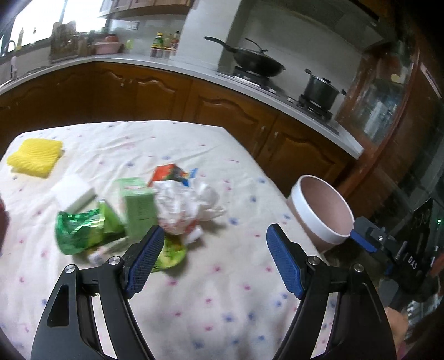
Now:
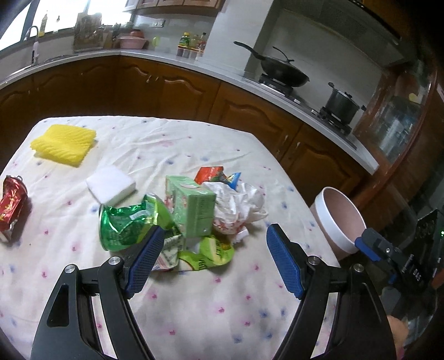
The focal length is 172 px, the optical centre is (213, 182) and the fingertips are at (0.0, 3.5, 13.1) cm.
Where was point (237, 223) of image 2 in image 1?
[182, 223]
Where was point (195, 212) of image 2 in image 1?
[134, 213]
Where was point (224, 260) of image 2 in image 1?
[175, 262]
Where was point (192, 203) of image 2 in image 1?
[129, 204]
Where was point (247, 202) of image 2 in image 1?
[196, 198]
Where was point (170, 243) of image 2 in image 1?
[117, 245]
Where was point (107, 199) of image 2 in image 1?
[67, 206]
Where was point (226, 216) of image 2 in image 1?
[169, 216]
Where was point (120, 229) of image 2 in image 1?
[72, 234]
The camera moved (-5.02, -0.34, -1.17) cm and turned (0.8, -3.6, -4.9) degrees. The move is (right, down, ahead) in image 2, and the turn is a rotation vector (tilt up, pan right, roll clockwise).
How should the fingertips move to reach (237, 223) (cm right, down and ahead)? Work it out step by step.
In image 1: (182, 223)
Lens distortion: small
Corrected for the turn = (182, 223) rotated by (-0.8, 3.6, 4.9) degrees = (189, 223)
Shift in x = 189 - 237 = -48 px
Pixels from centre = 189 - 213 = -24 px
Depth = (focal length * move right - pixels from centre * move ahead) / shift = (172 * (-5.02) - (-24) * (-1.17)) / (-48) = (-863.44 - 28.08) / (-48) = -891.52 / (-48) = 18.6 cm
Right of the camera ≈ 2.6 cm
Down from the camera ≈ 4.6 cm
Offset = (right, down, depth) - fingertips = (2.6, 4.6, 18.6) - (0.0, 3.5, 13.1) = (2.6, 1.1, 5.5) cm
Would the fingertips close on that exact spot? no
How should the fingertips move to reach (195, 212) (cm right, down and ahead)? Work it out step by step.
In image 1: (134, 213)
Lens distortion: too large to triangulate
Depth by eye ≈ 16.7 cm
Right of the camera = (x - centre x) * depth / focal length = (195 - 213) * 16.7 / 172 = -1.7 cm
Down from the camera = (y - centre y) * depth / focal length = (212 - 182) * 16.7 / 172 = 2.9 cm
Offset = (right, down, depth) - fingertips = (-1.7, 2.9, 16.7) - (0.0, 3.5, 13.1) = (-1.7, -0.6, 3.6) cm
Would the fingertips close on that exact spot? no
